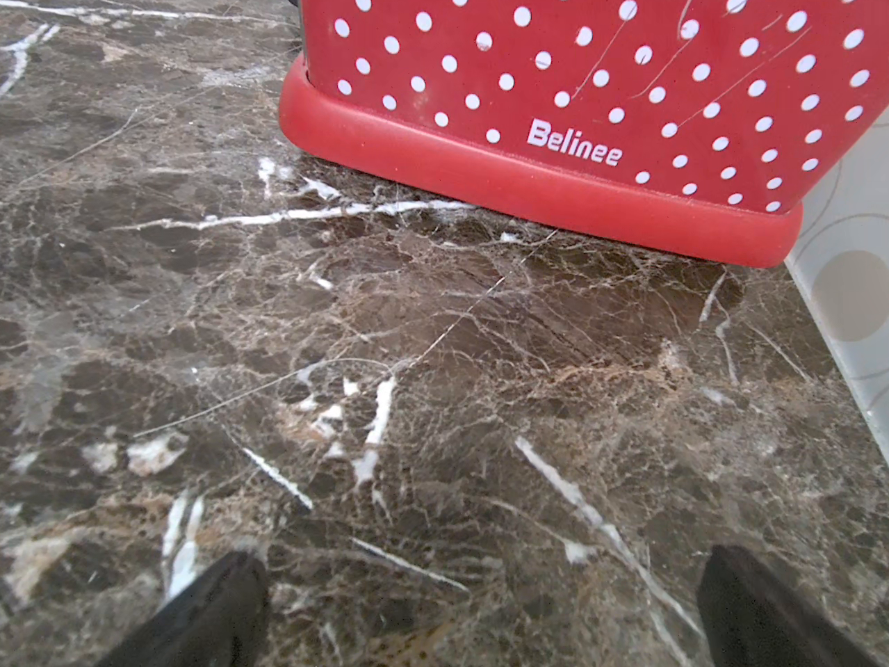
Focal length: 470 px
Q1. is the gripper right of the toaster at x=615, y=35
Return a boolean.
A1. False

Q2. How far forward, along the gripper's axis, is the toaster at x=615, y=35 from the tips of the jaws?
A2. About 13.7cm.

